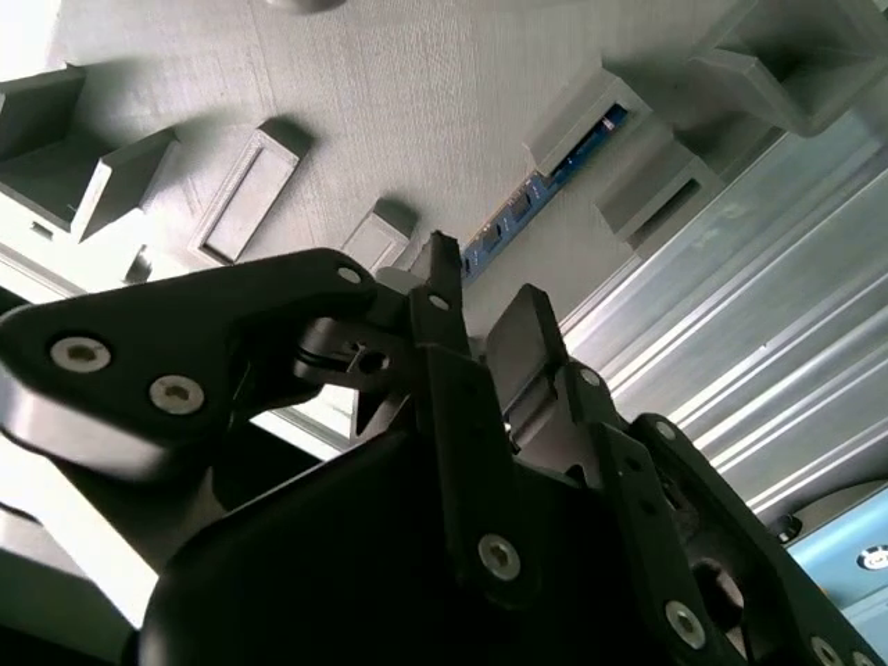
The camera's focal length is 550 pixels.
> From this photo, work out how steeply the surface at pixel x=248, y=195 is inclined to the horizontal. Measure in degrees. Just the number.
3
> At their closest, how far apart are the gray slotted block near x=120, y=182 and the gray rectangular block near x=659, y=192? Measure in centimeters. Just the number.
15.4
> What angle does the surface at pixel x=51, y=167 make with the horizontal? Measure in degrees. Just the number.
83
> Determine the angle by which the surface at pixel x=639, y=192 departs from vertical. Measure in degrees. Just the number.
1
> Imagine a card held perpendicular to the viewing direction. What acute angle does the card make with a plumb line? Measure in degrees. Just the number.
57
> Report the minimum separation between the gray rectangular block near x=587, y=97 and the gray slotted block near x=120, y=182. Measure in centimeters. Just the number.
12.4
